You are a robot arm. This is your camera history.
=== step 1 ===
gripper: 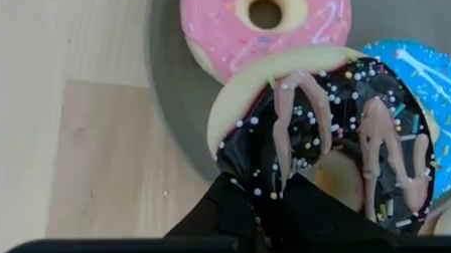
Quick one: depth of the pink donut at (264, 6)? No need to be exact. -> approx. 6 in
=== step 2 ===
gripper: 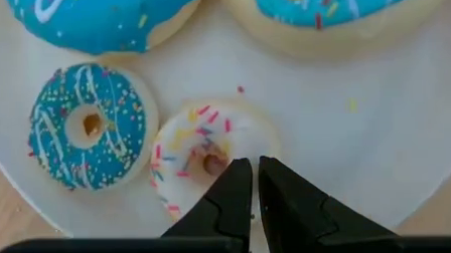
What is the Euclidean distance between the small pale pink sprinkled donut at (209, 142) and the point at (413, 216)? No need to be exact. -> approx. 3 in
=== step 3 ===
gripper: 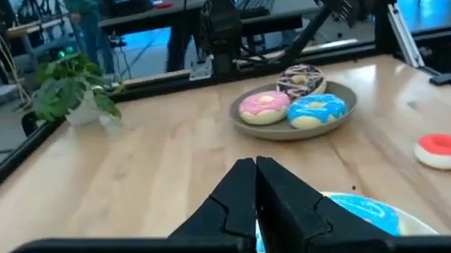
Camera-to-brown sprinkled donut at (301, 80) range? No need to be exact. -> approx. 22 in
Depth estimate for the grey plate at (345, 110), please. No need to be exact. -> approx. 18 in
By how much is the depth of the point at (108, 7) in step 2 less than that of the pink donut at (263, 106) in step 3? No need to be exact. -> 16 in
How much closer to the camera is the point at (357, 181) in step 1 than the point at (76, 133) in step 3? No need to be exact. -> 21 in
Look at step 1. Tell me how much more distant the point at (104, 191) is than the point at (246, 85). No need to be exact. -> approx. 3 in
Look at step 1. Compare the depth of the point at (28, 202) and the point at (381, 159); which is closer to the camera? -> the point at (381, 159)
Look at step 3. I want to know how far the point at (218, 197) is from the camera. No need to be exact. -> approx. 3 in
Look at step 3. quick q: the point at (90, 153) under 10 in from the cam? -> no
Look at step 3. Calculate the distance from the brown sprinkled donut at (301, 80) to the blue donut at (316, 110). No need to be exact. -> approx. 4 in
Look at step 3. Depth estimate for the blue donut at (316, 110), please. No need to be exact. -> approx. 18 in
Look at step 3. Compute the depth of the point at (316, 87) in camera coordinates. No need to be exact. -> approx. 21 in
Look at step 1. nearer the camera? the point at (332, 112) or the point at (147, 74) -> the point at (332, 112)
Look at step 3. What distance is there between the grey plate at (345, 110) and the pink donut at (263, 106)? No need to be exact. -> approx. 5 in
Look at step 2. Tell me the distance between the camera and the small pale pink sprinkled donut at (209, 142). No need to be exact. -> approx. 4 in
